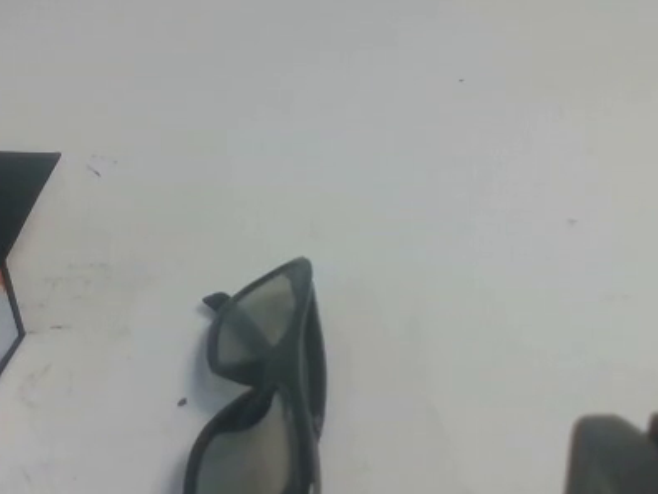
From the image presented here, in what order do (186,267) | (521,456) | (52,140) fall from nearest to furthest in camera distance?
(521,456), (186,267), (52,140)

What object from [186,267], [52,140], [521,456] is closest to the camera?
[521,456]

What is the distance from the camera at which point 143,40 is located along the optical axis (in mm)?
632

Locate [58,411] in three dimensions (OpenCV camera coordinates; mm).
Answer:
(-98, 60, 359)

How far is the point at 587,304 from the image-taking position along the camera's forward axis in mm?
392

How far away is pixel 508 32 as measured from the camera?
1.977ft

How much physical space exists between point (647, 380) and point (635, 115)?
19.5cm

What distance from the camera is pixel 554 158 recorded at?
0.483 m

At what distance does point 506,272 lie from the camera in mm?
412

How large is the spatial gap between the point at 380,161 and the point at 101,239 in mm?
139

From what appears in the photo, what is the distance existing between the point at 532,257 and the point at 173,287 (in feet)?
0.488

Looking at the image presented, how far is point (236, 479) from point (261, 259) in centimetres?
12.7

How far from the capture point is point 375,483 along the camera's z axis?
0.323 metres

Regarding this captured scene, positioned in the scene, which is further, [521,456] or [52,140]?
[52,140]

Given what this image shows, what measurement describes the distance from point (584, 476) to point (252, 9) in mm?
582

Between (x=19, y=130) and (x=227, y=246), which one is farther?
(x=19, y=130)

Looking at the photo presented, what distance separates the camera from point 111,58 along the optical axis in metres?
0.614

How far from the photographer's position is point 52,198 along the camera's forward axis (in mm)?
483

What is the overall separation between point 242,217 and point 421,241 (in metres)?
0.083

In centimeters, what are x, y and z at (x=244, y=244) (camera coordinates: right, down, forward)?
(-3.7, -0.1, 44.0)

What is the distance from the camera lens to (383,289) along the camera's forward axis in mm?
409

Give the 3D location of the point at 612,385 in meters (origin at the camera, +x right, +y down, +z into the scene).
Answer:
(0.098, 0.048, 0.354)

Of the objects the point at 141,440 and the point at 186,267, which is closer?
the point at 141,440
